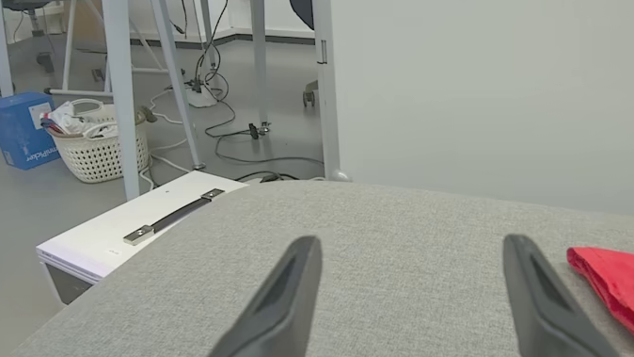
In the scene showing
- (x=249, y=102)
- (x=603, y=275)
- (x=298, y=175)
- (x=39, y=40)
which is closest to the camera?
(x=603, y=275)

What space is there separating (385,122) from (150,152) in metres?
1.08

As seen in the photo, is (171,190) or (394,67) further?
(171,190)

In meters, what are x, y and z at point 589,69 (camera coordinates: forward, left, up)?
(0.545, -0.344, 0.141)

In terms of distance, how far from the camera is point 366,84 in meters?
0.70

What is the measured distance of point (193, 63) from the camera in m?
2.53

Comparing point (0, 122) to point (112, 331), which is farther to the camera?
point (0, 122)

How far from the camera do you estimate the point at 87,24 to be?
2501 millimetres

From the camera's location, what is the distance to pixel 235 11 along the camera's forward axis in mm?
2984

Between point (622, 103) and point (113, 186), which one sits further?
point (113, 186)

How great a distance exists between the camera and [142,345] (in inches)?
11.90

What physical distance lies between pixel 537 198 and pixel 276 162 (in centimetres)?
96.7

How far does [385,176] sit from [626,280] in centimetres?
50.6

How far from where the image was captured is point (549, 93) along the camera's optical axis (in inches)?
22.83

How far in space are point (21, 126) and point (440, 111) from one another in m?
1.33

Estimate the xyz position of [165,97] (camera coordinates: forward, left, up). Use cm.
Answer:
(217.4, 65.2, 35.0)

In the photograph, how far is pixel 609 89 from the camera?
0.54 metres

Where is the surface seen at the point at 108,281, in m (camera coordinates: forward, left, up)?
(0.392, 0.166, -0.084)

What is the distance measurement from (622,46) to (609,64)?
25mm

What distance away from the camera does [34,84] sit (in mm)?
2396

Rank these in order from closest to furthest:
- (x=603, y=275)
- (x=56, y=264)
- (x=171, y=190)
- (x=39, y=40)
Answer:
(x=603, y=275) < (x=56, y=264) < (x=171, y=190) < (x=39, y=40)

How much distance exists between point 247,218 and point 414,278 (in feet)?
0.61

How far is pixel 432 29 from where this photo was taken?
62.2 centimetres
